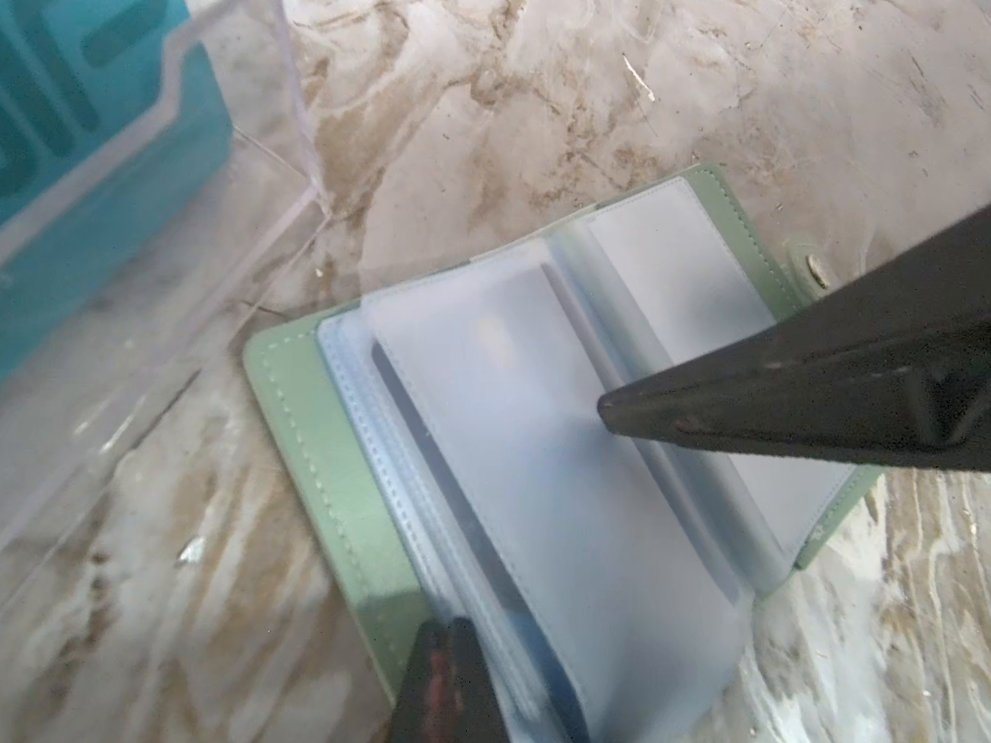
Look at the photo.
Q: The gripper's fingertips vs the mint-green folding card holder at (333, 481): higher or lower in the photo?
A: lower
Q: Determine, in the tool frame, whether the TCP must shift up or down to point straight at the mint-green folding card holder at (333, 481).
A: up
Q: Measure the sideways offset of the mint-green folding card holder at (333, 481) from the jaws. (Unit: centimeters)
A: left 2.0
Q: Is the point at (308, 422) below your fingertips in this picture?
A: no
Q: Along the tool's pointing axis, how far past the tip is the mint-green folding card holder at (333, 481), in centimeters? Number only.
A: 1.7
